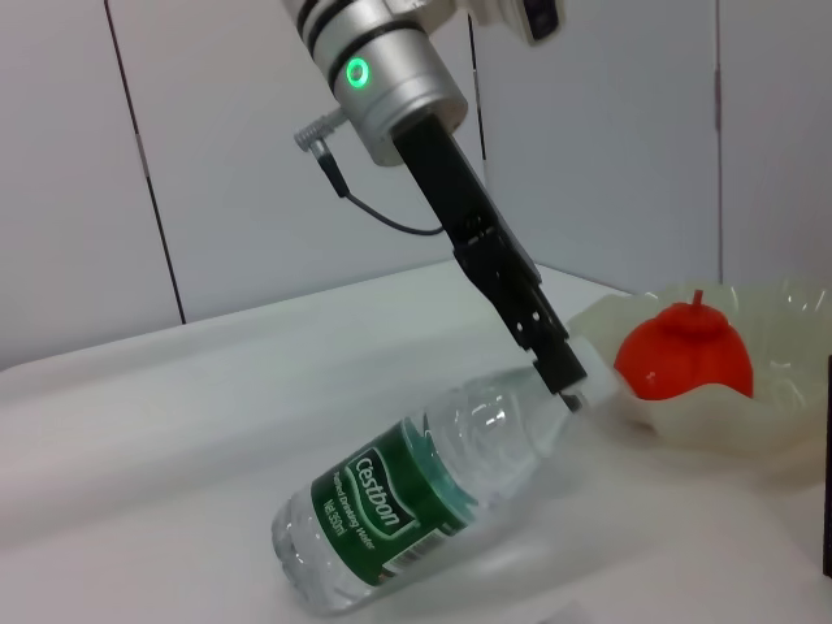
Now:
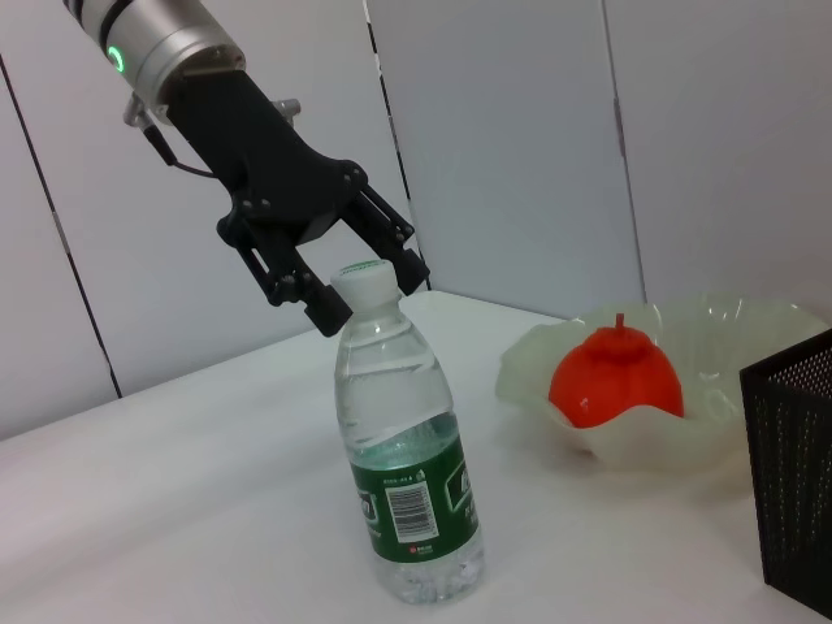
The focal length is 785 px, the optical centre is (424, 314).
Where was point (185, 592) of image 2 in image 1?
[240, 512]
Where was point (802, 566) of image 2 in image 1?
out of view
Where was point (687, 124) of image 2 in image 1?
[791, 102]
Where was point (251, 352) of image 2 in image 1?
[312, 294]
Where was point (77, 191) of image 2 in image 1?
[161, 116]
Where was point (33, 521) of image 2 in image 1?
[96, 431]
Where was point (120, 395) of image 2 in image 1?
[183, 321]
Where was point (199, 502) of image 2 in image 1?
[257, 430]
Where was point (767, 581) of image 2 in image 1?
[826, 572]
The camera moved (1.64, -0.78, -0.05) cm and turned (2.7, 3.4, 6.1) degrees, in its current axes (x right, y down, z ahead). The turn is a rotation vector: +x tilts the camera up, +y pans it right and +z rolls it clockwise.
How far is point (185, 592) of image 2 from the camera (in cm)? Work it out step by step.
In image 1: (240, 512)
Lens distortion: small
Without the rotation = (240, 512) rotated by (-2.7, -3.4, -6.1) degrees = (212, 577)
Parallax in x = 212 - 185 = 27 px
Pixels from centre = 212 - 424 = -212 px
Depth = (focal length × move right - pixels from centre × move ahead) / parallax = (785 × 1.64 - (-212) × (-0.05)) / 27 = (1287.4 - 10.6) / 27 = 1276.8 / 27 = 47.3 cm
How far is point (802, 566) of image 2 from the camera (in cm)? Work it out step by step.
In image 1: out of view, so can't triangulate
Depth by eye ≈ 35.0 cm
